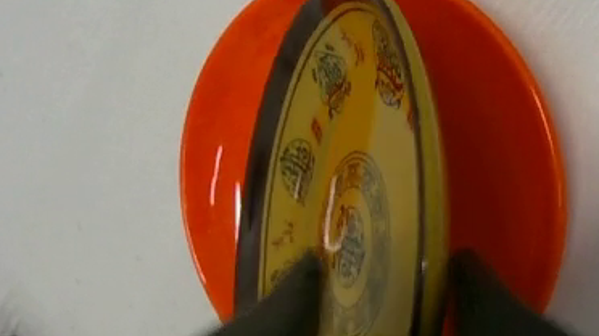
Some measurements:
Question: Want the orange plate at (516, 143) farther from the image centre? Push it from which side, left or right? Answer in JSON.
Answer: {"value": "left"}

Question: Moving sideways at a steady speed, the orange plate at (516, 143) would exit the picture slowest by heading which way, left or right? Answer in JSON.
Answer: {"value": "left"}

